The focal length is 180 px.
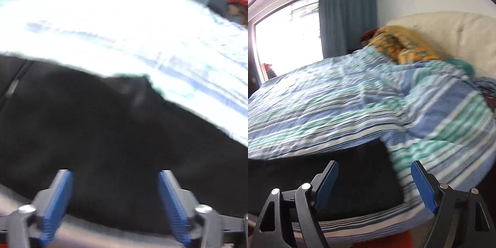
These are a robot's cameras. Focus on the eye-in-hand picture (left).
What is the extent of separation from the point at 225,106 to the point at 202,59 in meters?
0.201

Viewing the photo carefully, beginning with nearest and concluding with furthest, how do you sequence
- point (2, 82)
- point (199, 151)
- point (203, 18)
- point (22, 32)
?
1. point (2, 82)
2. point (199, 151)
3. point (22, 32)
4. point (203, 18)

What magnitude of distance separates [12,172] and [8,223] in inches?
5.54

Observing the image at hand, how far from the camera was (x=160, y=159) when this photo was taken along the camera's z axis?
0.839 ft

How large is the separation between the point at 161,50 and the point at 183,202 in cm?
47.1

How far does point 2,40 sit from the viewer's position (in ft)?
1.062

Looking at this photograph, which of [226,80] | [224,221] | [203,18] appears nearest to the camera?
[224,221]

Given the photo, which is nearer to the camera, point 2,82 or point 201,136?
point 2,82

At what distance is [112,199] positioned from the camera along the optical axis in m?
0.201

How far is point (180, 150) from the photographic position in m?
0.276

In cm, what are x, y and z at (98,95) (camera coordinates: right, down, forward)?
(-4.0, -4.5, 27.9)

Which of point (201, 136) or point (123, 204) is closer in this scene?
point (123, 204)

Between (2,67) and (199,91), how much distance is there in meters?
0.443

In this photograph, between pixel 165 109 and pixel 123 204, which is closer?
pixel 123 204

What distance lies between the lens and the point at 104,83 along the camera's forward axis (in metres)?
0.293

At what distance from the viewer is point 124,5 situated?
0.640 meters

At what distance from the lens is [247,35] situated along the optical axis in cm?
99.2

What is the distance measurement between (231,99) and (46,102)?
0.499 metres

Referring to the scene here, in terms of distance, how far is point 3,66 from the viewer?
25.6cm

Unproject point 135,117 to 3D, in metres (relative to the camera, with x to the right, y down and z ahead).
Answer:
(0.019, -0.010, 0.281)

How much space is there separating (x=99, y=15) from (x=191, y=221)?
601 mm

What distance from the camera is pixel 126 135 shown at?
25.9 centimetres

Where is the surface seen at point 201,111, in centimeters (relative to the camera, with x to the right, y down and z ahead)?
(17.7, -3.0, 38.5)
